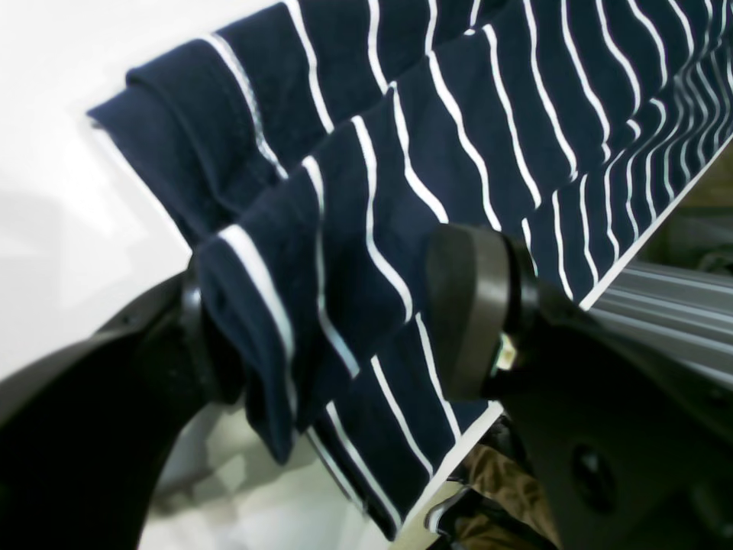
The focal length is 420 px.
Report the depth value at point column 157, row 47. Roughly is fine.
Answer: 11 centimeters
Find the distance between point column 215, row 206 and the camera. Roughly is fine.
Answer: 12 centimeters
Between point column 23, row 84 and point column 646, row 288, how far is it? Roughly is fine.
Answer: 36 centimeters
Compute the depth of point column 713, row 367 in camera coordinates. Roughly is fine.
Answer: 29 centimeters
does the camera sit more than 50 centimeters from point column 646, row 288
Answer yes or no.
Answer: No
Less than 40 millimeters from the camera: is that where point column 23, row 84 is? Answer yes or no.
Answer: No
